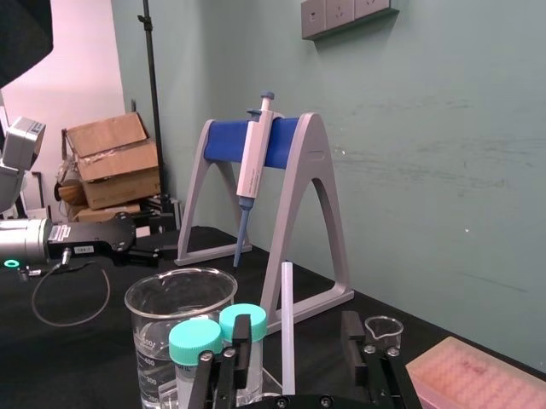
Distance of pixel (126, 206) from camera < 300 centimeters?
Yes.
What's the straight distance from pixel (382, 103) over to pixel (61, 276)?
73.3 centimeters.
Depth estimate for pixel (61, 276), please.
60.5 centimeters.
